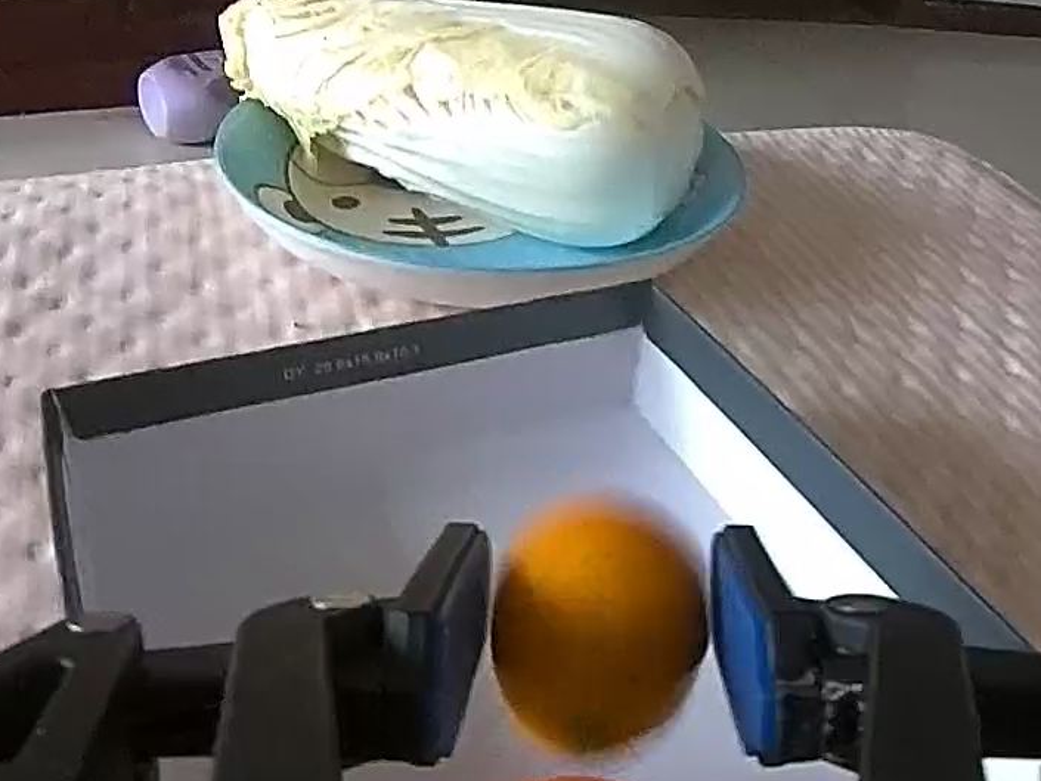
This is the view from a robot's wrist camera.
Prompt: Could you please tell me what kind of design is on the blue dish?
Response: A cartoon face

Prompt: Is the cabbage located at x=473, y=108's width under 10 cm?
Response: yep

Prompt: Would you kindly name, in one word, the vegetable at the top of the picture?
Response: Cabbage

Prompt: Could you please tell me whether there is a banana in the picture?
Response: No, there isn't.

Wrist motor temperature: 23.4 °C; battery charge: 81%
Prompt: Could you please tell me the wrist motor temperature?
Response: 23.4 °C

